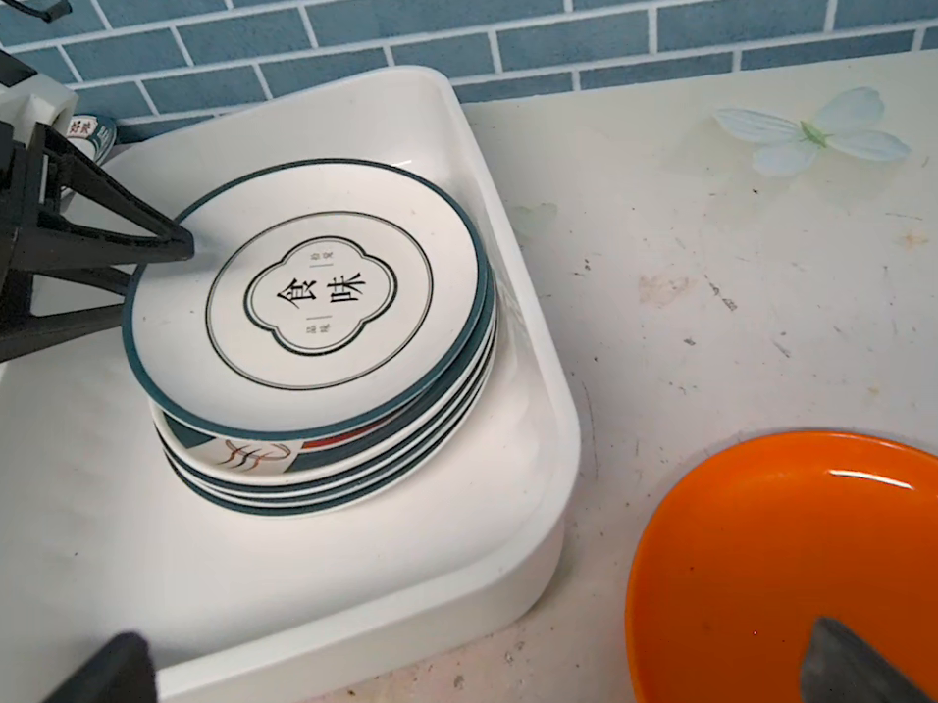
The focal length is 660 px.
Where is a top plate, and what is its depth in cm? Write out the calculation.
Position in the image: (316, 312)
Edge pixels: (132, 368), (474, 234)
Apparent size = sqrt((474 - 132)^2 + (368 - 234)^2) = 367 px
Actual size: about 17.0 cm
Depth = focal length * actual size / apparent size = 660 * 17.0 / 367 = 30.6 cm
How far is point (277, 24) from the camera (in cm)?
56.5
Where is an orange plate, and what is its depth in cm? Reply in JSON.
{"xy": [819, 525], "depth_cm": 25.1}
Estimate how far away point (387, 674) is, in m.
0.254
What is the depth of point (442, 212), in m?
0.355
